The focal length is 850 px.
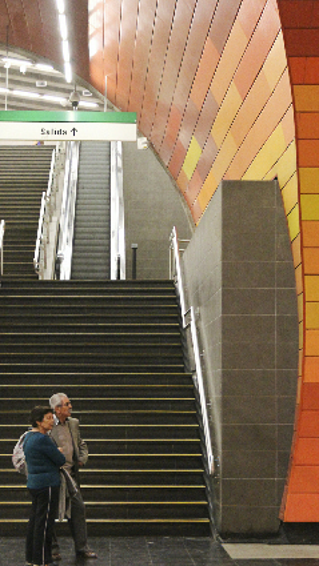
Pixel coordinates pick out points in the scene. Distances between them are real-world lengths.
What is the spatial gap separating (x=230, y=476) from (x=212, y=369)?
1095 millimetres

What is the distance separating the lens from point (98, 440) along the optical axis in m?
8.19

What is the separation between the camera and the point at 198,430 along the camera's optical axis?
333 inches

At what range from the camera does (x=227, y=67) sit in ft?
28.6

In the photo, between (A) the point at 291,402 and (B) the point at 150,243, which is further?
(B) the point at 150,243

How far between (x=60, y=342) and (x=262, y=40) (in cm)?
452

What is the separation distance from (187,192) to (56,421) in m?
7.55

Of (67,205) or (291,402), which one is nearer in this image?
(291,402)

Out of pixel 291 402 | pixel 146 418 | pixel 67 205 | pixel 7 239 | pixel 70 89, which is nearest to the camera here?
pixel 291 402

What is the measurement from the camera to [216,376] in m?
7.49

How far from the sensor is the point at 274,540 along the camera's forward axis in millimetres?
7005

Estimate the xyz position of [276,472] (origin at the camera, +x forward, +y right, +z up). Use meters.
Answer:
(7.07, 0.98, -1.59)

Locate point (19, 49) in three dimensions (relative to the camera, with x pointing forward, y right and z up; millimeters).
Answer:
(14914, -2471, 4117)

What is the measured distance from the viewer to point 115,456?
315 inches

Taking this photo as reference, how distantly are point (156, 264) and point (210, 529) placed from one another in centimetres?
1099

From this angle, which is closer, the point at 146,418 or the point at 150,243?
the point at 146,418

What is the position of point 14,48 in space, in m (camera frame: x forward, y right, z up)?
(14.83, -2.55, 4.12)

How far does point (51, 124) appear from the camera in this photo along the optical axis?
11.2 meters

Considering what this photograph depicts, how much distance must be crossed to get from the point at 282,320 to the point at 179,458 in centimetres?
180

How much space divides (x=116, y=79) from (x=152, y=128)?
3.77ft

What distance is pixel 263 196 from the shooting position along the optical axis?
24.2 ft

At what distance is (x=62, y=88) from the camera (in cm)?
2310

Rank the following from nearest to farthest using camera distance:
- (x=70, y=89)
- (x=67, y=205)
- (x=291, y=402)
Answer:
(x=291, y=402)
(x=67, y=205)
(x=70, y=89)
